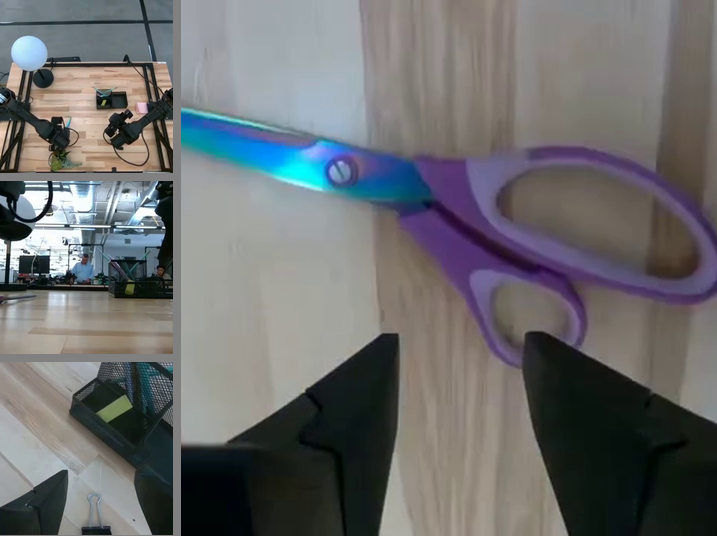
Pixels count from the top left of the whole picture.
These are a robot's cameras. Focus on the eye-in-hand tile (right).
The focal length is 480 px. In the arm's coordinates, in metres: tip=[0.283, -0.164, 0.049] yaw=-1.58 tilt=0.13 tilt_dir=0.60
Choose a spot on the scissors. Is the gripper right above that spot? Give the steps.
Scissors: at (433, 201)
Where the gripper would land: (464, 293)
Error right in the image ≈ -0.010 m
Error up in the image ≈ 0.030 m
Image right, in the arm's axes = (cos(yaw), sin(yaw)) = (cos(-1.58), sin(-1.58)) = (-0.009, -1.000)
Image up, in the arm's axes = (-sin(yaw), cos(yaw)) = (1.000, -0.009)
Move = error right × image right + error up × image up = -0.010 × (-0.009, -1.000) + 0.030 × (1.000, -0.009) = (0.030, 0.010) m
New position = tip + move = (0.283, -0.164) + (0.030, 0.010) = (0.313, -0.154) m
Length of the move = √(0.030² + 0.010²) = 0.032 m
Lined up (within 0.02 m)? 0.032 ≥ 0.02, so no
